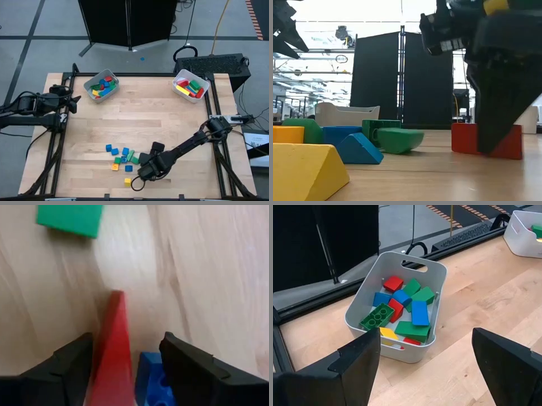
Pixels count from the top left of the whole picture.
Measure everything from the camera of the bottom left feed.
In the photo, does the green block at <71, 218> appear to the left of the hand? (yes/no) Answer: Yes.
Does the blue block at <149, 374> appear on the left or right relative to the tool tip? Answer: Right.
